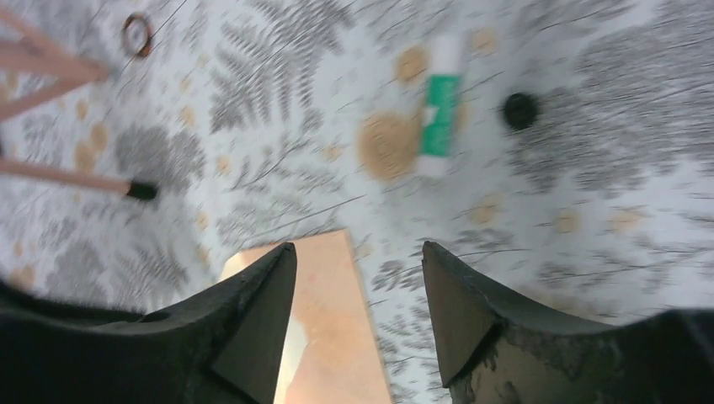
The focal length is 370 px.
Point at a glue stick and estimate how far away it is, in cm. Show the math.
Location: (447, 48)
Endpoints: (433, 177), (449, 34)
Size in the image = √((449 - 433)² + (177 - 34)²) = 144 px
Actual size ≈ 8.8 cm
Distance from the camera = focal length · actual size / size in the image = 370 · 8.8 / 144 = 22.6 cm
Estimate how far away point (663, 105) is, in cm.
18.4
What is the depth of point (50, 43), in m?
0.32
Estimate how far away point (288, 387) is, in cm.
32.8
